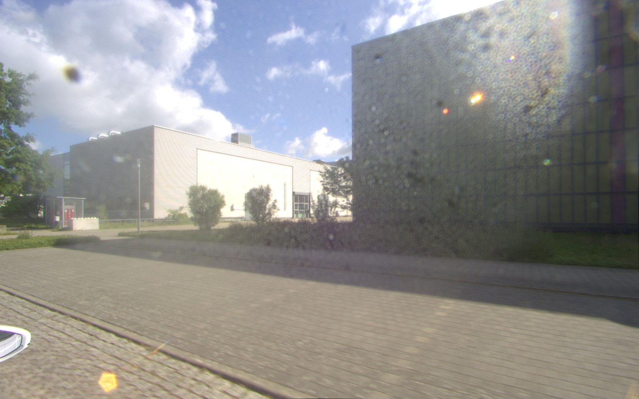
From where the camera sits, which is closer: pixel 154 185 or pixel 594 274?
pixel 594 274

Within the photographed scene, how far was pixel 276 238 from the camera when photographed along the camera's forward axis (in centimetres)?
1246

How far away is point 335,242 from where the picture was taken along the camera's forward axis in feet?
36.7

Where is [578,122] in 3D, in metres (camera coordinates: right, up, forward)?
(10.52, 3.26, 13.30)

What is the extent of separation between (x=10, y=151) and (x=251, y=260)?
18.0 metres

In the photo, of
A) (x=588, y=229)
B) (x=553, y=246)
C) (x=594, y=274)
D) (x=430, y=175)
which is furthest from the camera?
(x=430, y=175)

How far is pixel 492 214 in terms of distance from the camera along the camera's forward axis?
48.9ft

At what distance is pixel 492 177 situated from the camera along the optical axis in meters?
14.9

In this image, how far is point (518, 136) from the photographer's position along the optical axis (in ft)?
47.3

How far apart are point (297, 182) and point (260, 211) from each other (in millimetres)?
32120

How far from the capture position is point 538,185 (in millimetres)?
13957

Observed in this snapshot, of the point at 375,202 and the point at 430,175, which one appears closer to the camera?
the point at 375,202

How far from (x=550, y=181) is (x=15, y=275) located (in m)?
18.0

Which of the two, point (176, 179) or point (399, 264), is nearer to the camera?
point (399, 264)

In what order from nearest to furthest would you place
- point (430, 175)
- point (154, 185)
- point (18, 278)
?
point (18, 278), point (430, 175), point (154, 185)

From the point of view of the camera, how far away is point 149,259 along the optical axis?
963 centimetres

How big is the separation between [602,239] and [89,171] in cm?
4348

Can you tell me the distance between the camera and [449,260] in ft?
28.6

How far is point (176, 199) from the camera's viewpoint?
31294 mm

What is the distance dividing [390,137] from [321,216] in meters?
5.76

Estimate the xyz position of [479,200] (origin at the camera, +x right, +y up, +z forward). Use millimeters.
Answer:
(7416, 211, 15190)

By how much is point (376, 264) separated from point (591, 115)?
38.5ft

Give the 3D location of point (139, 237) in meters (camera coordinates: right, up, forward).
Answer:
(-9.33, -1.60, 16.95)
